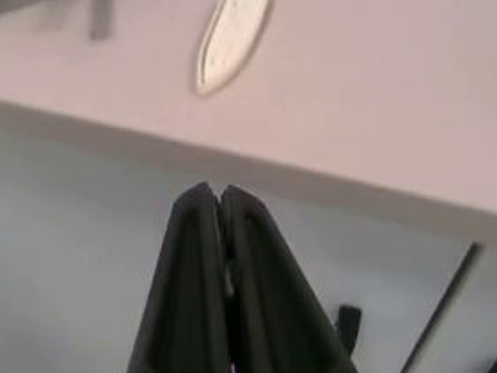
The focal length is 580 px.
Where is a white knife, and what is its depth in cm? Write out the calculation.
Location: (244, 6)
Edges: (221, 1), (265, 20)
Size in the image = sqrt((265 - 221)^2 + (20 - 1)^2) = 48 px
Physical size ≈ 2.6 cm
Distance = focal length * physical size / size in the image = 580 * 2.6 / 48 = 31.4 cm
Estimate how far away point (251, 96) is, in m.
0.27
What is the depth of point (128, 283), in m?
0.35
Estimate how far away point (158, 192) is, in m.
0.29
